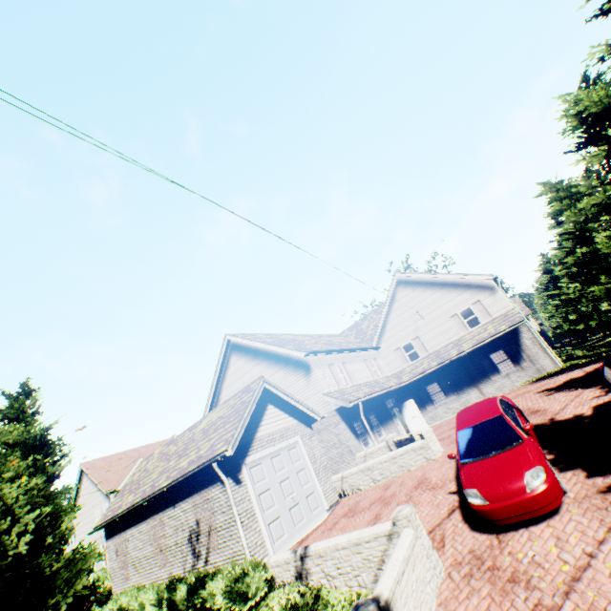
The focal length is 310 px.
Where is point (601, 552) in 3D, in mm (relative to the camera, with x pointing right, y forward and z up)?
(4833, 4980, -4023)

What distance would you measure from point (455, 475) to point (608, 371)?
5.03m

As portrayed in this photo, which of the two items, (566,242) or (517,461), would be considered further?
(566,242)

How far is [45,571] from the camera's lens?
450 centimetres

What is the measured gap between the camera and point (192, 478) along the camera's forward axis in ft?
37.2

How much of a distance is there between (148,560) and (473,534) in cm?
1284

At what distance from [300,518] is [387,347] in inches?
642

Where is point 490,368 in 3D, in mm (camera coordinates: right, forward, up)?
(12680, 20969, -4358)

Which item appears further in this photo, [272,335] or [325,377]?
[272,335]

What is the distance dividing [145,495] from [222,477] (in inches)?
204

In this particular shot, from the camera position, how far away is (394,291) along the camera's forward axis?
25.4 metres

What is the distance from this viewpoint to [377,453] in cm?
1506

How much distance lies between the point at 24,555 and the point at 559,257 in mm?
38931

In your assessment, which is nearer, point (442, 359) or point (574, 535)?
point (574, 535)

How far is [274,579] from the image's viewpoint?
872cm

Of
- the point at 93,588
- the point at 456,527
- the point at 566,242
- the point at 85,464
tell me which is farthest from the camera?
the point at 85,464

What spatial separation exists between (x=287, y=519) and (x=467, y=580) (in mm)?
6679

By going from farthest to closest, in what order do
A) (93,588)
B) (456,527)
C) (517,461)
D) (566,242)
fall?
(566,242)
(93,588)
(456,527)
(517,461)

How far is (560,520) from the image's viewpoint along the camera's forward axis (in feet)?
19.6

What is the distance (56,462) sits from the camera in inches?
762

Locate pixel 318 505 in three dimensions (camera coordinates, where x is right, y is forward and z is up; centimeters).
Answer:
(52, 1225, -802)

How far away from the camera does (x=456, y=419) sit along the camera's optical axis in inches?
365

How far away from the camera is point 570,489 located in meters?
6.55
